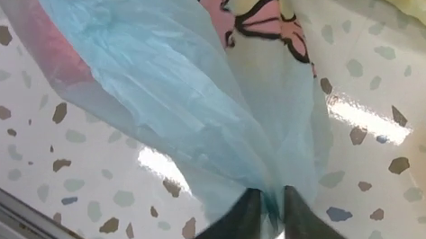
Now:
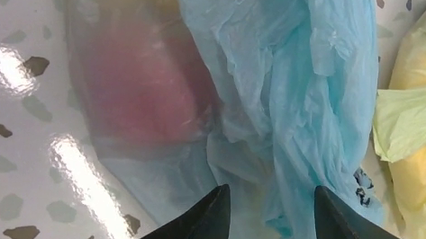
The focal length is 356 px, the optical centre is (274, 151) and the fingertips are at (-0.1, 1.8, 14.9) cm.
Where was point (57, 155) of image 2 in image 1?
[101, 160]
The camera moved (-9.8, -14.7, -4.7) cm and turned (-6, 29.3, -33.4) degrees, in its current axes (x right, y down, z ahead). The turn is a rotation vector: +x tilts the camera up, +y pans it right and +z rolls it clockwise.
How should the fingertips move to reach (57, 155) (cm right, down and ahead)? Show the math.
Same point in image 1: (101, 160)
Lens distortion: small
With the camera's turn undone = (101, 160) rotated by (6, -29.3, 33.4) degrees = (-173, -107)
Parallax in y = -107 - 155 = -262 px
Pixels from centre = -107 - 151 = -258 px
Depth = (focal length × move down - pixels from centre × move ahead) / parallax = (356 × (-14.7) - (-258) × (-4.7)) / (-262) = (-5233.2 - 1212.6) / (-262) = -6445.8 / (-262) = 24.6 cm
Right of the camera ≈ -15.2 cm
Down from the camera ≈ 0.3 cm
From the fingertips = (right, down, depth) - fingertips = (-15.2, 0.3, 24.6) - (-0.1, 1.8, 14.9) = (-15.1, -1.5, 9.7) cm
Between the fingers? no
